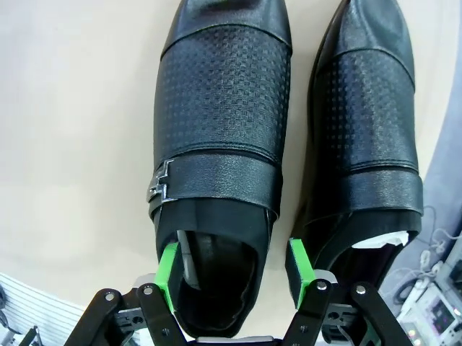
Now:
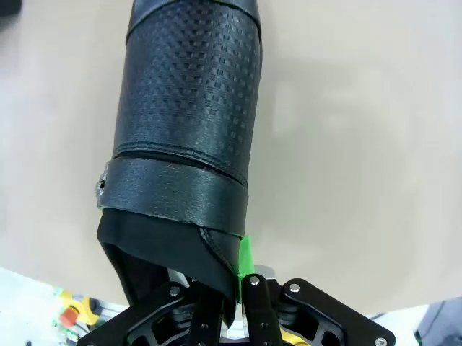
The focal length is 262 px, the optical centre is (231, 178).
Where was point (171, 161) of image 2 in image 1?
moved
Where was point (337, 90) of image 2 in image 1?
[39, 102]
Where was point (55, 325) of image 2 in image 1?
out of view
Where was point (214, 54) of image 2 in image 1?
moved
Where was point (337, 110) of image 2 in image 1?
[39, 121]
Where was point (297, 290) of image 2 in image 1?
on the gripper
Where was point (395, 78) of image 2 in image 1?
[91, 89]
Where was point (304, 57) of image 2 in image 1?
[21, 73]
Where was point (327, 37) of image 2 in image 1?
[37, 52]
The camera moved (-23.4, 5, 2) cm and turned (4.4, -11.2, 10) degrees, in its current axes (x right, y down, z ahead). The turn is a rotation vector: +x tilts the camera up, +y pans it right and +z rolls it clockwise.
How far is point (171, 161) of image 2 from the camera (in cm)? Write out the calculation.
In image 1: it moved, so can't triangulate
Estimated depth ≈ 9.0 cm
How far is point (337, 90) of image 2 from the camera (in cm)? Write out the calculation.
In image 1: (39, 102)
Lens distortion: too large to triangulate
Estimated depth ≈ 20.2 cm
